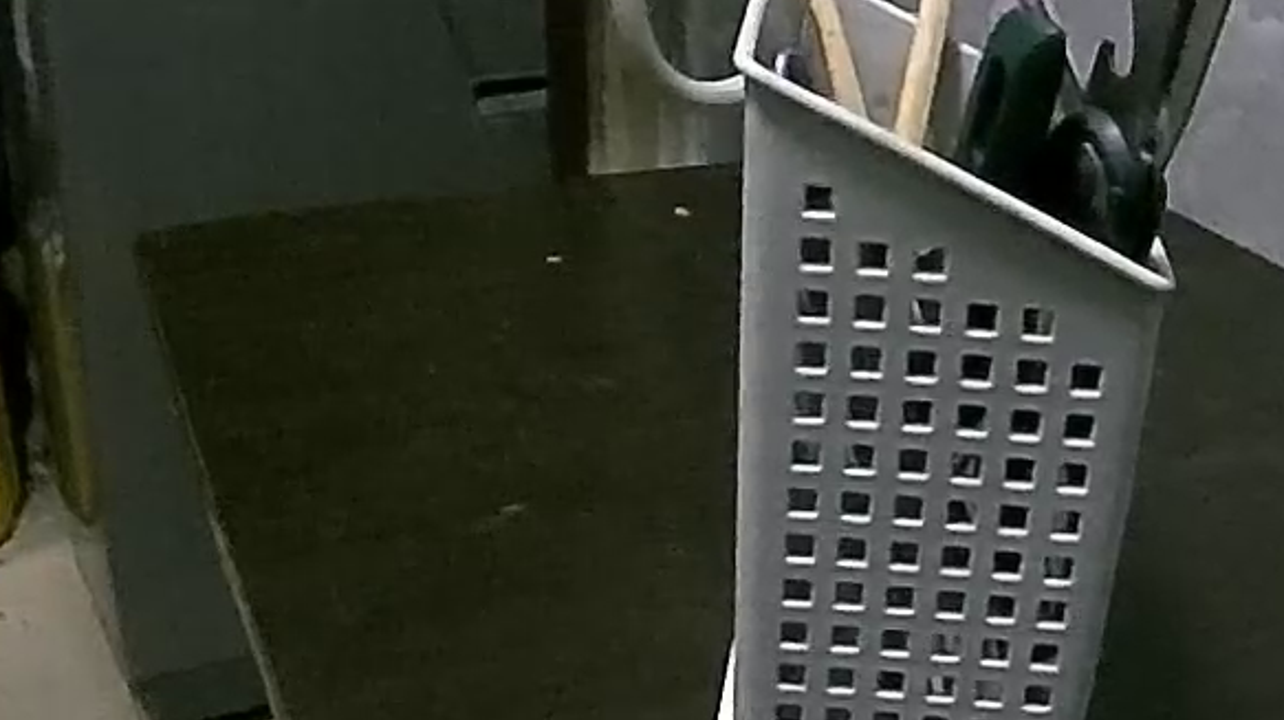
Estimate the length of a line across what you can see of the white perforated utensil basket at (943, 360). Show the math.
True size: about 7.2 cm
Opposite edges: (738, 421), (1139, 427)
Size in the image = sqrt((1139 - 738)^2 + (427 - 421)^2) = 401 px
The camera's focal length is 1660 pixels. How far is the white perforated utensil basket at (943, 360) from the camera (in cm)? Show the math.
Depth = focal length * true size / size in the image = 1660 * 7.2 / 401 = 29.8 cm
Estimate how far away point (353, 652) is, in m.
0.425
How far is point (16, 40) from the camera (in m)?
1.352
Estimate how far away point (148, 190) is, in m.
1.312
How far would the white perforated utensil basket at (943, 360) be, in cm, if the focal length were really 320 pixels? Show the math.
Depth = focal length * true size / size in the image = 320 * 7.2 / 401 = 5.7 cm
